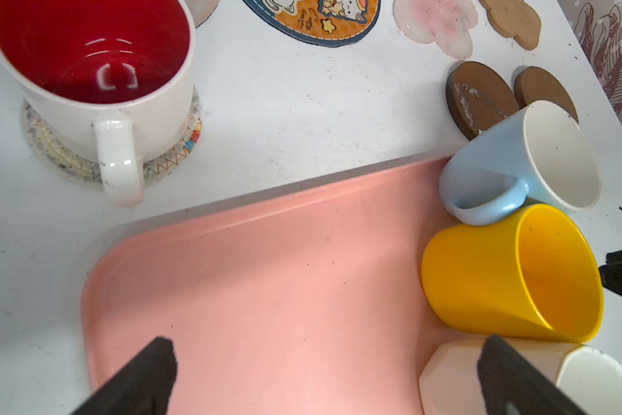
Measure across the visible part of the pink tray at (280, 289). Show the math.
True span ≈ 24.1 cm
Edge pixels: (84, 334), (430, 309)
Span in pixels = √((430 - 84)² + (334 - 309)²) = 347 px
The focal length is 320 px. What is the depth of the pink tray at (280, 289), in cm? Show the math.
Distance = focal length · true span / span in pixels = 320 · 24.1 / 347 = 22.2 cm
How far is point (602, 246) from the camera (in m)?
0.40
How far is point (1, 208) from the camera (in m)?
0.18
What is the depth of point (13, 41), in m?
0.15
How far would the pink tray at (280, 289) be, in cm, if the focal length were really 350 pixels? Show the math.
Distance = focal length · true span / span in pixels = 350 · 24.1 / 347 = 24.3 cm
